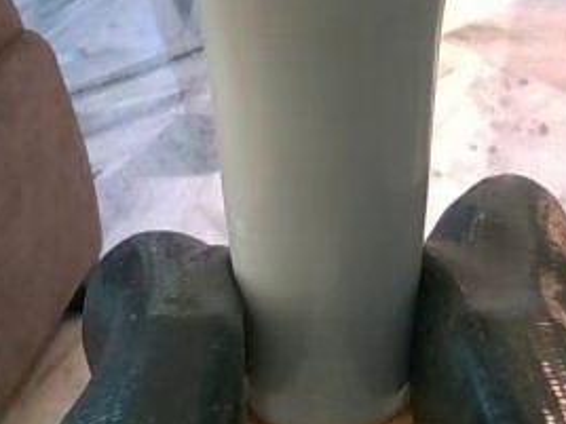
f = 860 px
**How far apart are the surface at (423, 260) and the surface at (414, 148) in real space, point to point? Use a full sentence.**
Measured point to point, the surface at (423, 260) and the surface at (414, 148) are 1.8 cm apart.

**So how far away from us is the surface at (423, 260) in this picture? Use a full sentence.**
Seen from the camera, the surface at (423, 260) lies at a depth of 9.4 cm.

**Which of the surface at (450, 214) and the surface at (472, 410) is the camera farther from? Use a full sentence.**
Of the surface at (450, 214) and the surface at (472, 410), the one sitting further away is the surface at (450, 214).

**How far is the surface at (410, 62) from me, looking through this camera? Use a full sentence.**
In this image, the depth of the surface at (410, 62) is roughly 7.4 cm.

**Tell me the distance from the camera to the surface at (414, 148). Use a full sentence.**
The surface at (414, 148) is at a depth of 8.1 cm.

